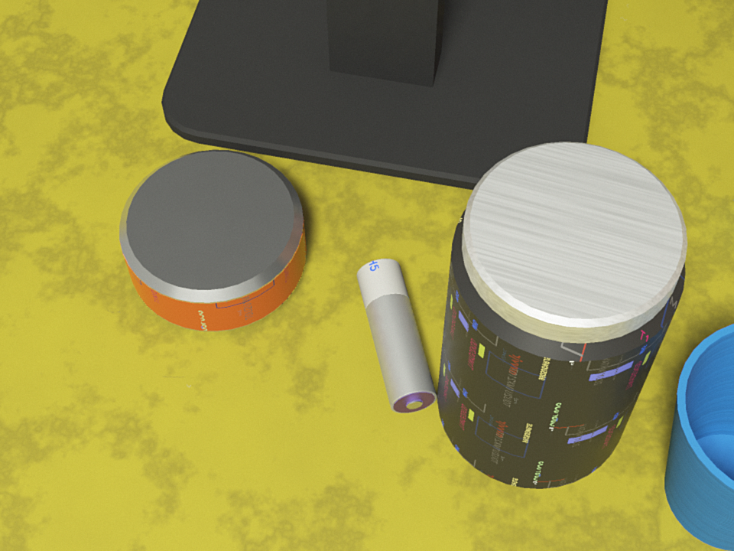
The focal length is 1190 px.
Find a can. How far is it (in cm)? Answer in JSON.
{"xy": [214, 239], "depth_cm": 53.8}
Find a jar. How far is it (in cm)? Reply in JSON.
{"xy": [556, 310], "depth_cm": 39.3}
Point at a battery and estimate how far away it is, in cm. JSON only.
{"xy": [396, 337], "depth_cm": 52.8}
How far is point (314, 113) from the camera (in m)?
0.608
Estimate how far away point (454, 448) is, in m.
0.522
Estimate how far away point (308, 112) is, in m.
0.608
